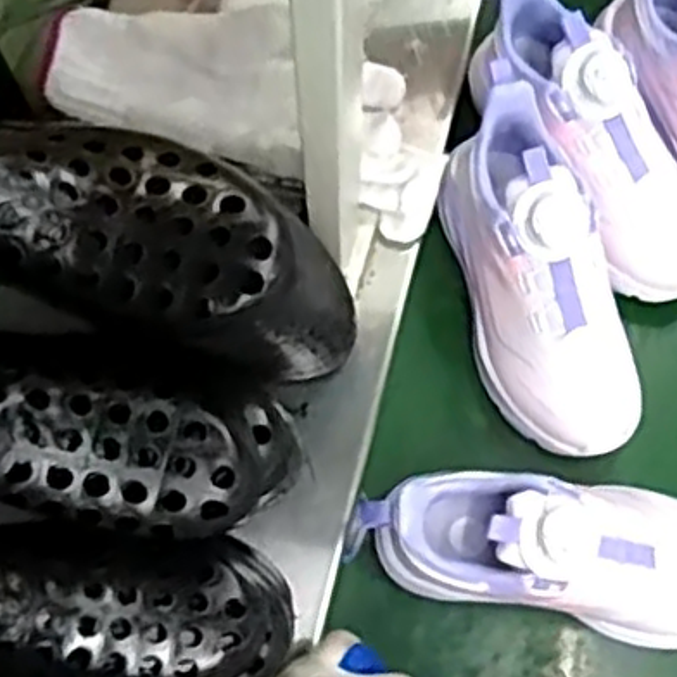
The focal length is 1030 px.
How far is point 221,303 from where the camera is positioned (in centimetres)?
44.1

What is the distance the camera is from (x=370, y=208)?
0.65 metres

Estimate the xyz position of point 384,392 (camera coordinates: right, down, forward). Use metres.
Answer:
(0.029, 0.035, 0.647)

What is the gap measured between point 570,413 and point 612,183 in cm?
14.4

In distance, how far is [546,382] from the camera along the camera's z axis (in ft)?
1.97

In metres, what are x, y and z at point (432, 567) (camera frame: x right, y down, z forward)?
(0.050, 0.121, 0.535)

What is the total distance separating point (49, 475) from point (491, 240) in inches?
11.55

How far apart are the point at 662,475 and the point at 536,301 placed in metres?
0.14

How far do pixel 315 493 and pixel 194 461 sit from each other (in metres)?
0.16

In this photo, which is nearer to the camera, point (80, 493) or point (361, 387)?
point (80, 493)

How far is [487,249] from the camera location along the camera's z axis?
610 mm

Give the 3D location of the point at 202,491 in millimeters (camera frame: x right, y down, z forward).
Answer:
(-58, 67, 452)

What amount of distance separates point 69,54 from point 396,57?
21.4 centimetres

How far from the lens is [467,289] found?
2.180 feet

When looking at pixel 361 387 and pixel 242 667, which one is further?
pixel 361 387

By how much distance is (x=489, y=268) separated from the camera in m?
0.61

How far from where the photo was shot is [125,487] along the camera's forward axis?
0.45 metres

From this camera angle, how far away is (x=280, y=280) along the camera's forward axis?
452mm

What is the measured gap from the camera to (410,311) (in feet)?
2.15

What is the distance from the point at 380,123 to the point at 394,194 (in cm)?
4.6
